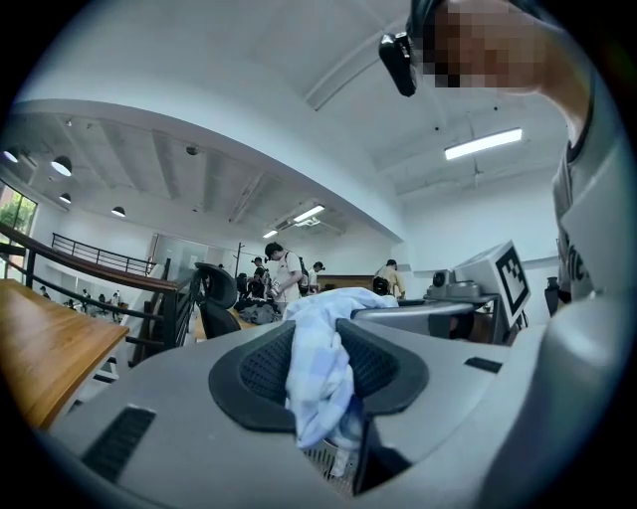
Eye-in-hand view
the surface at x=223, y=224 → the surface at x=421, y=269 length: 6.53 m
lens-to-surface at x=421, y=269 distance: 2.70 m
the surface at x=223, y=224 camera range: 5.33 m
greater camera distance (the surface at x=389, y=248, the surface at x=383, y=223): the surface at x=389, y=248
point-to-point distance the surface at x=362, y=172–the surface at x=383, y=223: 0.88 m
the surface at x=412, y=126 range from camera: 1.66 m
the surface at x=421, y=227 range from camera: 2.79 m
